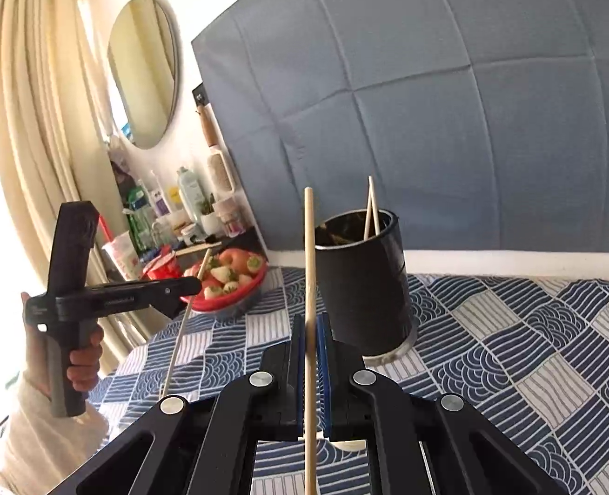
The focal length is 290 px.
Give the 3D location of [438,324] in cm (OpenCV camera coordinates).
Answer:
(17.6, 10.0, 33.7)

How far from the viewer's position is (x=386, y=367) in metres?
0.305

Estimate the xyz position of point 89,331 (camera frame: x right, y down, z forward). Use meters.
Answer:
(-0.195, 0.076, 0.198)

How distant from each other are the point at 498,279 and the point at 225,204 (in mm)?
635

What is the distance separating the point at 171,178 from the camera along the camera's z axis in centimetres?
90.4

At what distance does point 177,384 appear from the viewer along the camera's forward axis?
373mm

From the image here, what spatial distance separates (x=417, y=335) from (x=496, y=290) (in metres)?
0.141

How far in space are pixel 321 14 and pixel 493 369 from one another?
0.575 meters

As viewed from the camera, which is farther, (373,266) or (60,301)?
(373,266)

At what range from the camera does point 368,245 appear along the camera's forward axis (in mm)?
261

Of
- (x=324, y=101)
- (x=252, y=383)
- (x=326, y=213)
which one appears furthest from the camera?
(x=326, y=213)

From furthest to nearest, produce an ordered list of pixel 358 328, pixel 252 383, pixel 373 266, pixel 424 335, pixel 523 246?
1. pixel 523 246
2. pixel 424 335
3. pixel 358 328
4. pixel 373 266
5. pixel 252 383

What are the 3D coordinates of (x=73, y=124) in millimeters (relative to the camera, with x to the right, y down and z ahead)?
(-927, -500, 789)

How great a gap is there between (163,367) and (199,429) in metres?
0.449

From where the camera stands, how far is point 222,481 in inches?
1.63

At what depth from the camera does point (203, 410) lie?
6.7 centimetres

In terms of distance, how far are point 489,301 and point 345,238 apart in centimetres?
22.0

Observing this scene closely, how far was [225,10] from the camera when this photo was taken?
0.460 metres

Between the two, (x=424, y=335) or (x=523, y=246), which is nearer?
(x=424, y=335)

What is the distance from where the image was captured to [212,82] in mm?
590

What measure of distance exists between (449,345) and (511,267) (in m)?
0.192

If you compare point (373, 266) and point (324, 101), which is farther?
point (324, 101)

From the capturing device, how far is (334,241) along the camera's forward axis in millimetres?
352
